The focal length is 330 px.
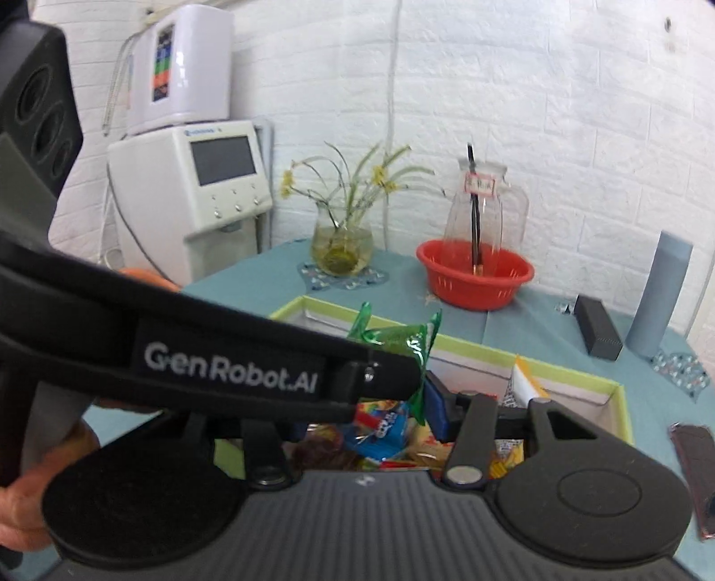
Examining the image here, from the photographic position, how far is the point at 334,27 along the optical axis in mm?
523

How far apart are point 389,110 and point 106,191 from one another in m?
0.866

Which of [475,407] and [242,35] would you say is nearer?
[475,407]

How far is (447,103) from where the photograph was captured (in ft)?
1.665

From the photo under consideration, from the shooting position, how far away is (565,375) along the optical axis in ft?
0.693

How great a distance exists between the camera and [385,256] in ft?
2.163

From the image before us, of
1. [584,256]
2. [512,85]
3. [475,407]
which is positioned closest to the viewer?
[475,407]

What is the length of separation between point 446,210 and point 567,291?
0.275 meters

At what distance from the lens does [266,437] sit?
6.9cm

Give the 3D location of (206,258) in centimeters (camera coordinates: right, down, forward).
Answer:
(-35.9, -8.6, 66.8)

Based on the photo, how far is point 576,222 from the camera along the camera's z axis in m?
0.487

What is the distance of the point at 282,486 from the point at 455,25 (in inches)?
26.31

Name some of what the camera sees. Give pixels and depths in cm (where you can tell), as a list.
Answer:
- box [619, 405]: 17.5 cm
- dark packet [695, 474]
- white machine [197, 179]: 55.6 cm
- green candy [400, 342]: 14.0 cm

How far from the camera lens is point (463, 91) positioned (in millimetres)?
486

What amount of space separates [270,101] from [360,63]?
244 millimetres

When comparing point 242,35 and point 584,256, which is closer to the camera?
point 584,256

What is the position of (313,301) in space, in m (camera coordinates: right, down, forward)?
(-0.049, 0.004, 0.292)

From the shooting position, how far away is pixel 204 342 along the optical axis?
0.047 meters
